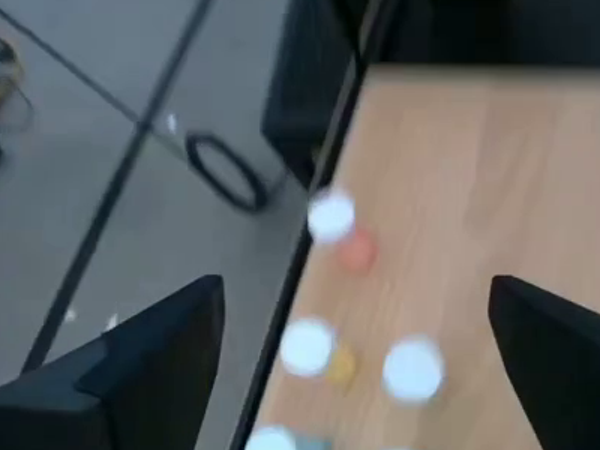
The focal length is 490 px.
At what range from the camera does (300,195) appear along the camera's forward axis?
1.425 meters

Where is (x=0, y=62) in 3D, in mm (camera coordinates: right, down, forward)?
(-1437, -782, 2330)

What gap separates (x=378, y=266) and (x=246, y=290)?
3.519 feet

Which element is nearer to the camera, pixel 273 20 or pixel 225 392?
pixel 225 392

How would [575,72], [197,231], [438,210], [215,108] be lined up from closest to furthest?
1. [438,210]
2. [575,72]
3. [197,231]
4. [215,108]

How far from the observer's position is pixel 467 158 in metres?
0.322

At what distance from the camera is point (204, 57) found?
1846 mm

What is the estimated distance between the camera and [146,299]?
4.796 feet

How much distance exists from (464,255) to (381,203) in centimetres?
6.5

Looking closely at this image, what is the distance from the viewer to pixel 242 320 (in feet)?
4.334

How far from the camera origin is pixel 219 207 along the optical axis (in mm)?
1510

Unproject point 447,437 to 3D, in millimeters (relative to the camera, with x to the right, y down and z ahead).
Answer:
(79, 113, 257)

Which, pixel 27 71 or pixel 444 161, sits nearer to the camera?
pixel 444 161

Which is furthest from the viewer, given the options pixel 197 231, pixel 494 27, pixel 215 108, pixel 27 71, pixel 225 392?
pixel 27 71

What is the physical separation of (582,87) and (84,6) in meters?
2.479

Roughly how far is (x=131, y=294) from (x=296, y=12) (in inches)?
38.93

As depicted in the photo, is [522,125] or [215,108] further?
[215,108]

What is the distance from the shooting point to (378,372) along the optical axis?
28.3 cm

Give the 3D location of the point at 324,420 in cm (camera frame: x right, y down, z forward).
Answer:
(1.4, 11.3, 28.2)

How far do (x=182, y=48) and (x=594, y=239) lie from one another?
1.890 m

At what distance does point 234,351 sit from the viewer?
1291 millimetres

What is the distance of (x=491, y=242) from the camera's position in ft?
0.963

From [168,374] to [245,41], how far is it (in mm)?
1879
